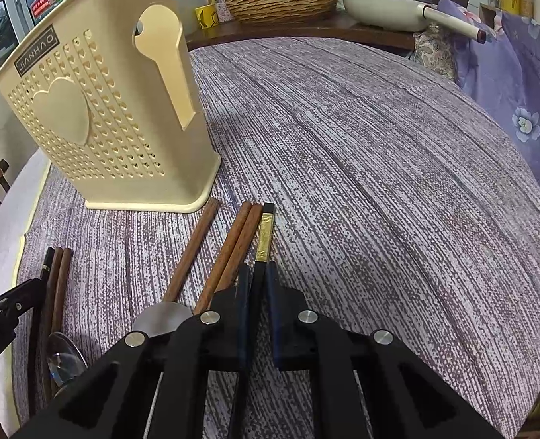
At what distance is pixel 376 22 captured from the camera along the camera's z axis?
1.478ft

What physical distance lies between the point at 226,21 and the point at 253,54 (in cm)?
64.2

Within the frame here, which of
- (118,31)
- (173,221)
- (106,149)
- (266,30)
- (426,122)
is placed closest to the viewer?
(118,31)

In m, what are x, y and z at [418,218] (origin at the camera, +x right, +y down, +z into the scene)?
(0.097, 0.000, 0.139)

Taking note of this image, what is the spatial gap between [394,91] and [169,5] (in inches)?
10.07

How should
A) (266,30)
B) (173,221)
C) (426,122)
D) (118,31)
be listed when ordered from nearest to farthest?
(118,31) < (173,221) < (426,122) < (266,30)

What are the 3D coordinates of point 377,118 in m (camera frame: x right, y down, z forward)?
(0.106, -0.096, 0.207)

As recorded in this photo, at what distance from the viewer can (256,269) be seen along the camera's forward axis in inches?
5.08

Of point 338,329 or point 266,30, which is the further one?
point 266,30

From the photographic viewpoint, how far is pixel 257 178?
17.6 cm

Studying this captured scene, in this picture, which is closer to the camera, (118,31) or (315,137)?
(118,31)

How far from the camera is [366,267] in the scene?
0.415 ft

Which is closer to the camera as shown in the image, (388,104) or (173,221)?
(173,221)

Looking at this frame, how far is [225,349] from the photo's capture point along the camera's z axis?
67 millimetres

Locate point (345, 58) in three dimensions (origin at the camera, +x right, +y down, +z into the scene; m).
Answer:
(0.125, -0.255, 0.317)

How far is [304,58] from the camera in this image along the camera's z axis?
0.325 meters

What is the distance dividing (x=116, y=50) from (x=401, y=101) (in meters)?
0.269

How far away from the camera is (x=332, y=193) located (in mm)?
159

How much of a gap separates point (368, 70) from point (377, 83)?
0.157 feet

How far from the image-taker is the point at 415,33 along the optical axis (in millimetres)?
437

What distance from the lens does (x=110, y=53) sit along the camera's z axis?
7.0 cm

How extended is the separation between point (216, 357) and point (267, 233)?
86 mm

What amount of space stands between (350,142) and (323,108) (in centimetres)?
5.9
